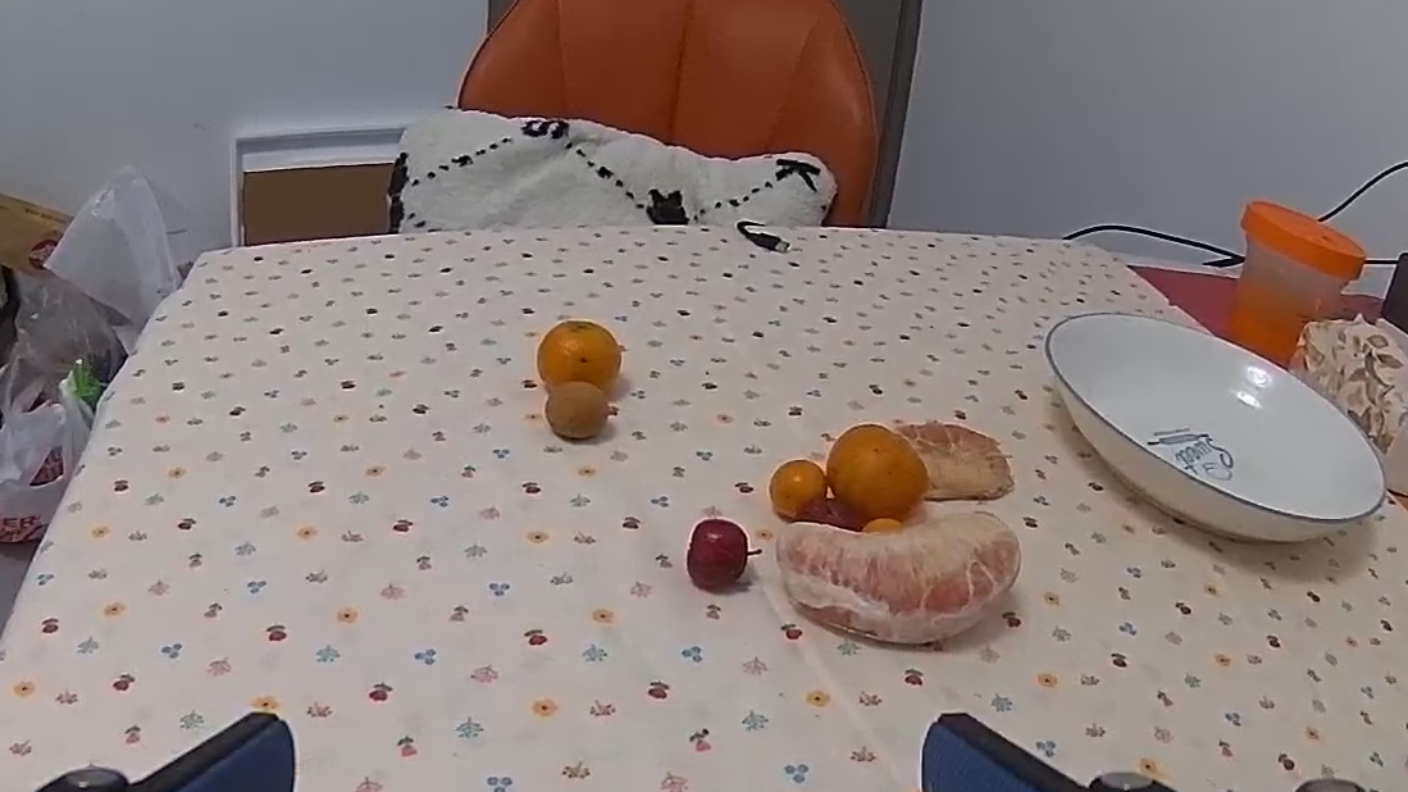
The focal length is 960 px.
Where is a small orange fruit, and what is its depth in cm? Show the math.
Pixel: (875, 469)
Endpoints: (837, 439), (915, 505)
Apparent size = sqrt((915 - 837)**2 + (505 - 439)**2) = 102 px
Real size ~ 3.9 cm
Depth = focal length * real size / apparent size = 960 * 3.9 / 102 = 36.7 cm
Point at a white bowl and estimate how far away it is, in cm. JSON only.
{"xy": [1210, 429], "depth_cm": 44.7}
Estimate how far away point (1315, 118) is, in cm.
84.3
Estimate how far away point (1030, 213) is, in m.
1.442
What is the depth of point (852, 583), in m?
0.307
